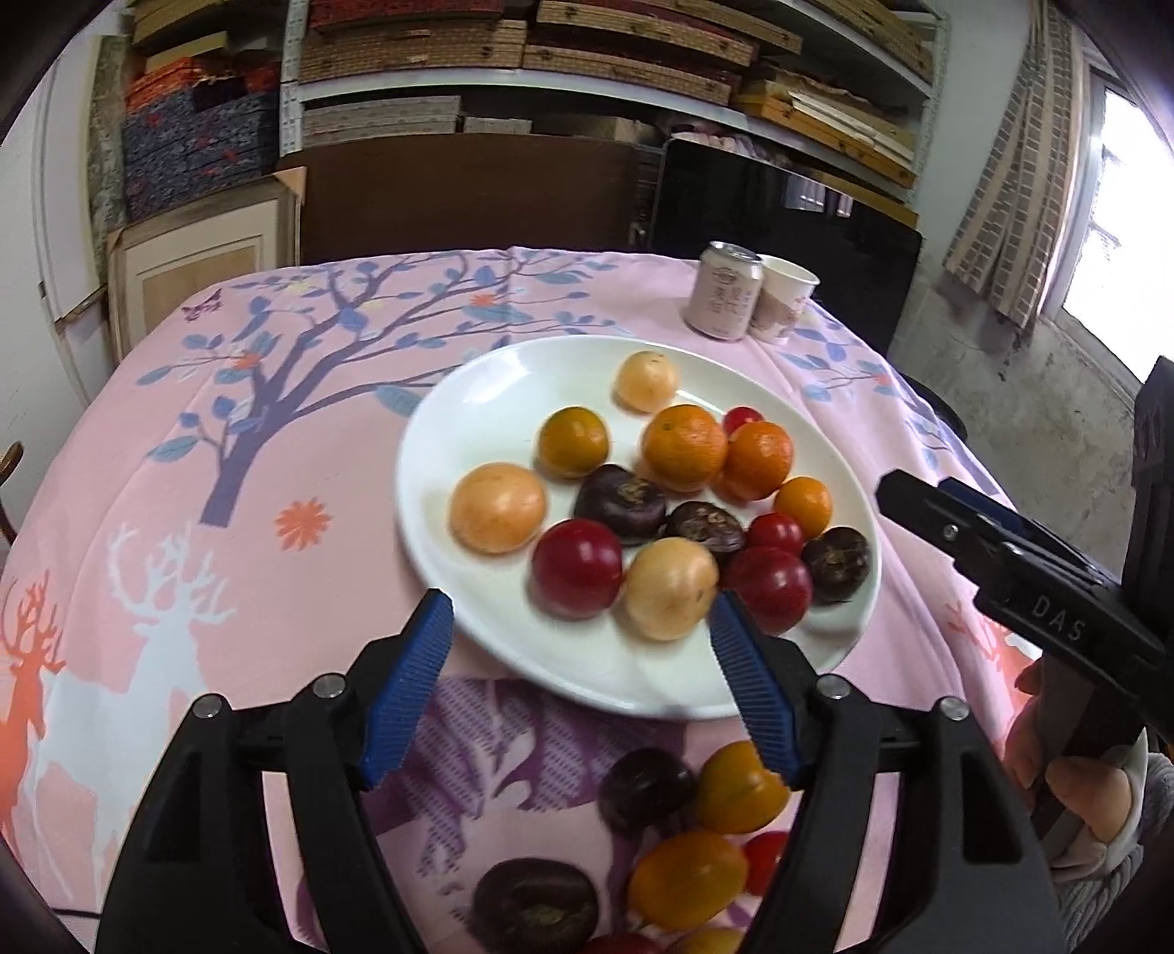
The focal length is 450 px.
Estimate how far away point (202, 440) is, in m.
0.227
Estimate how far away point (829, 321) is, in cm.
50.0
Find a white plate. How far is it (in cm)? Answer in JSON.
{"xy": [470, 412], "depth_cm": 24.5}
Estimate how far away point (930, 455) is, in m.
0.333
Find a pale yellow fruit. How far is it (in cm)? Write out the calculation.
Location: (670, 588)
Edge pixels: (644, 637), (692, 542)
Apparent span = sqrt((692 - 644)^2 + (637 - 542)^2) = 106 px
Actual span: about 4.2 cm
Depth = focal length * actual span / apparent span = 450 * 4.2 / 106 = 17.8 cm
